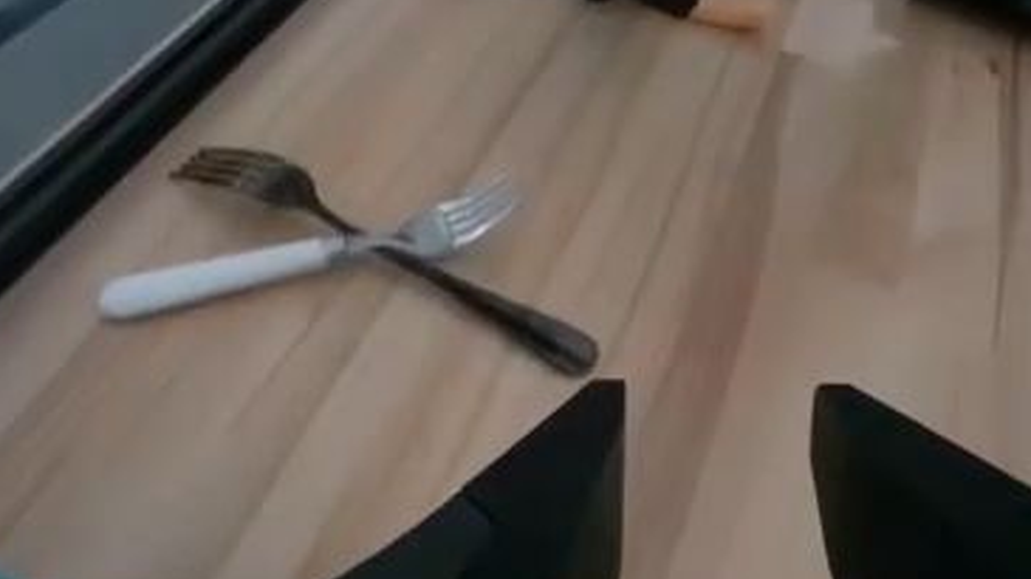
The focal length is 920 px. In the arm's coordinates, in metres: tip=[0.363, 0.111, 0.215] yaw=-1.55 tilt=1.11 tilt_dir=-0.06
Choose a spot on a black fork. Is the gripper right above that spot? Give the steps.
Black fork: pixel (394, 261)
Spot straight below the gripper: below the image
Error right in the image ≈ -0.090 m
Error up in the image ≈ 0.210 m
Image right, in the arm's axes = (cos(yaw), sin(yaw)) = (cos(-1.55), sin(-1.55)) = (0.021, -1.000)
Image up, in the arm's axes = (-sin(yaw), cos(yaw)) = (1.000, 0.021)
Move = error right × image right + error up × image up = -0.090 × (0.021, -1.000) + 0.210 × (1.000, 0.021) = (0.208, 0.094) m
Target = tip + move = (0.363, 0.111) + (0.208, 0.094) = (0.571, 0.205) m
Distance to move = √(0.208² + 0.094²) = 0.228 m
Lined up (within 0.02 m)? 0.228 ≥ 0.02, so no
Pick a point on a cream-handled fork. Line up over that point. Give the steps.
Cream-handled fork: pixel (295, 252)
Spot straight below the gripper: below the image
Error right in the image ≈ -0.127 m
Error up in the image ≈ 0.202 m
Image right, in the arm's axes = (cos(yaw), sin(yaw)) = (cos(-1.55), sin(-1.55)) = (0.021, -1.000)
Image up, in the arm's axes = (-sin(yaw), cos(yaw)) = (1.000, 0.021)
Move = error right × image right + error up × image up = -0.127 × (0.021, -1.000) + 0.202 × (1.000, 0.021) = (0.199, 0.131) m
Target = tip + move = (0.363, 0.111) + (0.199, 0.131) = (0.562, 0.242) m
Distance to move = √(0.199² + 0.131²) = 0.238 m
Lined up before moving (within 0.02 m)? 0.238 ≥ 0.02, so no
